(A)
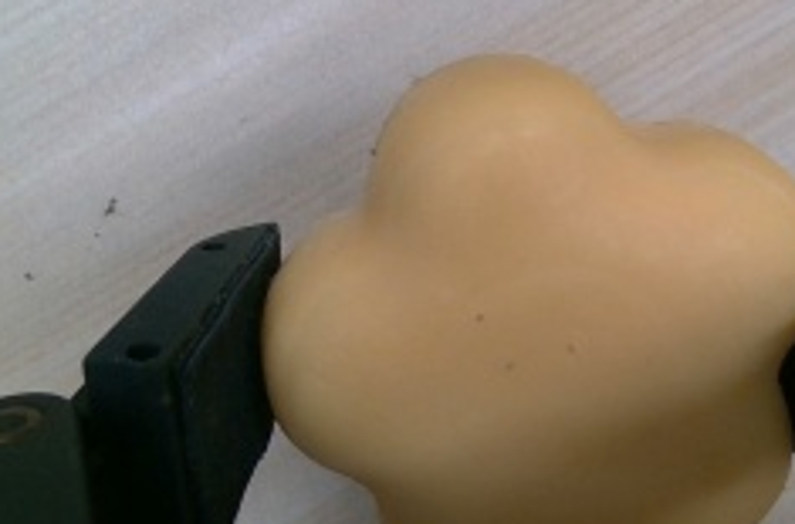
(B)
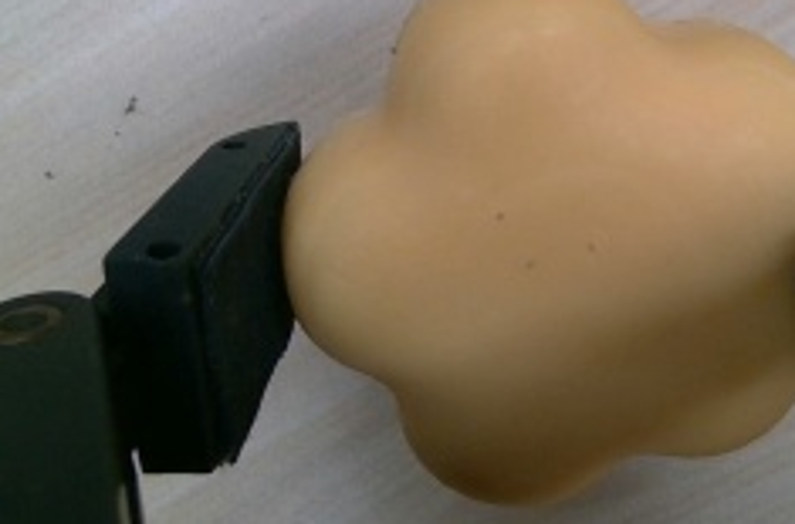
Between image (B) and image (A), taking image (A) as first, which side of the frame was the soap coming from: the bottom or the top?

the bottom

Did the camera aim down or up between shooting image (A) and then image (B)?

down

